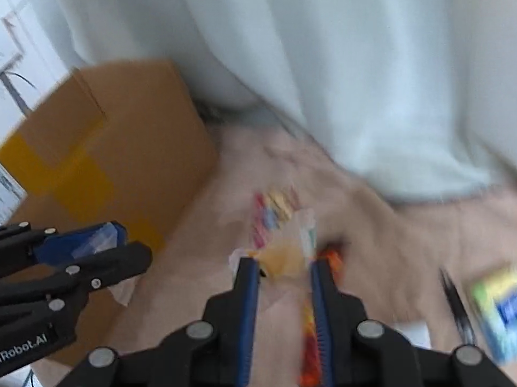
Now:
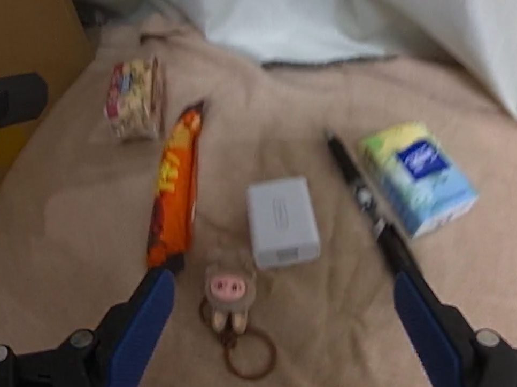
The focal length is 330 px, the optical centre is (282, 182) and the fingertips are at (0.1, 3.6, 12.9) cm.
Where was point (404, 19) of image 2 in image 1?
[510, 164]
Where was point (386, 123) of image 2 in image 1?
[490, 263]
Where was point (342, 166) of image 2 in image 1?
[453, 305]
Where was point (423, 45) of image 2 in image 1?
out of view
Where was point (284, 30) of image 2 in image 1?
[405, 161]
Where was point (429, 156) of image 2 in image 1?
out of view
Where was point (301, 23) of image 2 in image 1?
[420, 155]
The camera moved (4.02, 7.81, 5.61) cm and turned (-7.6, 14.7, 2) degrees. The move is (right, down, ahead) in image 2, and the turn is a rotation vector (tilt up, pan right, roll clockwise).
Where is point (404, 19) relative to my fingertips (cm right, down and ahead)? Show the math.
Same point in image 1: (510, 164)
Lens distortion: too large to triangulate
Estimated depth ≈ 24.4 cm
Right of the camera ≈ 10.4 cm
Down from the camera ≈ -14.0 cm
From the fingertips = (right, down, depth) - fingertips = (10.4, -14.0, 24.4) - (0.1, 3.6, 12.9) = (10.3, -17.6, 11.5) cm
Between the fingers? no
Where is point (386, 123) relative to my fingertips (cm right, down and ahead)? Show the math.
Same point in image 1: (490, 263)
Lens distortion: too large to triangulate
Estimated depth ≈ 24.6 cm
Right of the camera ≈ 8.1 cm
Down from the camera ≈ -4.6 cm
From the fingertips = (right, down, depth) - fingertips = (8.1, -4.6, 24.6) - (0.1, 3.6, 12.9) = (8.0, -8.2, 11.7) cm
Between the fingers? no
